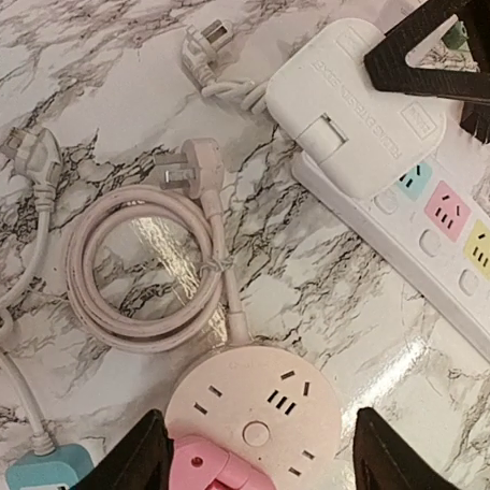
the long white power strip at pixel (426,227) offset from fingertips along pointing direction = 14cm
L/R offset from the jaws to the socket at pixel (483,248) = right by 16cm
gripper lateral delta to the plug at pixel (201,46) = left by 4cm
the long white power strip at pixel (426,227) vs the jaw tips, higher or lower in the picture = higher
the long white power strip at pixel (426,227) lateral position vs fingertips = right by 11cm
